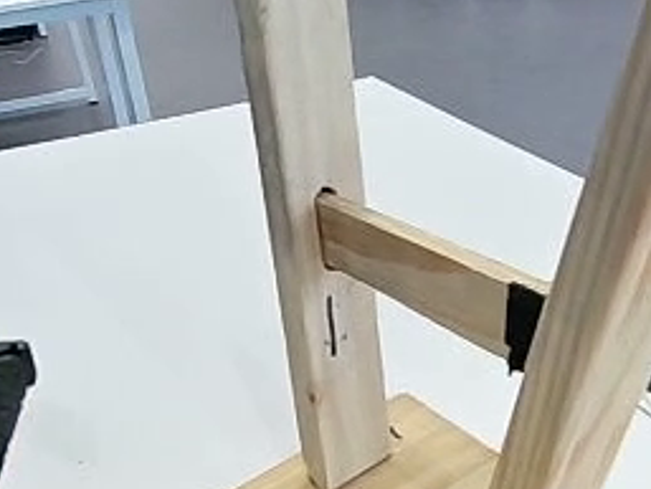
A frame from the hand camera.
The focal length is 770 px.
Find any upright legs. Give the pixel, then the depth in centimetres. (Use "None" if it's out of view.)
x=302, y=178, 25.6 cm

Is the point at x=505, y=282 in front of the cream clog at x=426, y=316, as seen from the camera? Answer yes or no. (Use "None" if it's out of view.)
None

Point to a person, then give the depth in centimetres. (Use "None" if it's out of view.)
None

